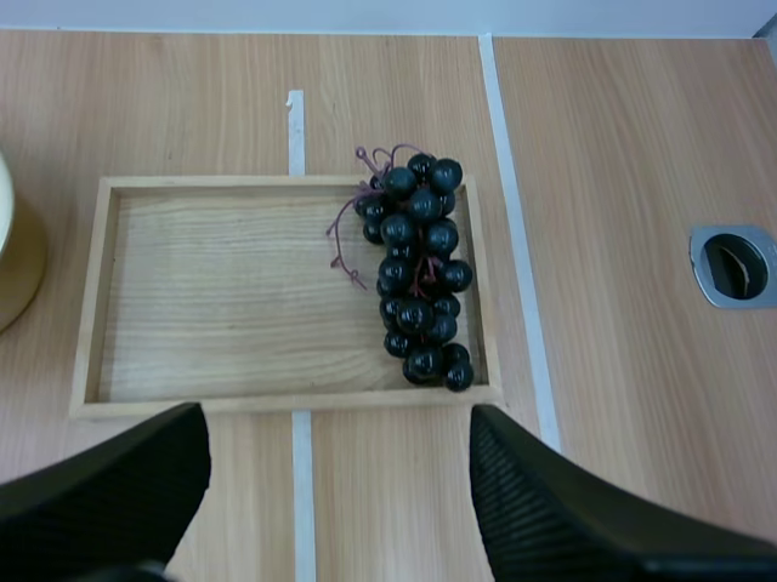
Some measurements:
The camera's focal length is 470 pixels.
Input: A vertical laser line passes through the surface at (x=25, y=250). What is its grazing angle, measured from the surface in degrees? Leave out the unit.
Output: 12
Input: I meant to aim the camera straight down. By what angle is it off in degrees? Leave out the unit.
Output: 18
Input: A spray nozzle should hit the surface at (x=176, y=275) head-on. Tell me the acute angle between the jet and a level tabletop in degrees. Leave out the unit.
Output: 90
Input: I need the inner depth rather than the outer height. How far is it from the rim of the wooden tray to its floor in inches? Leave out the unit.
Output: 0.6
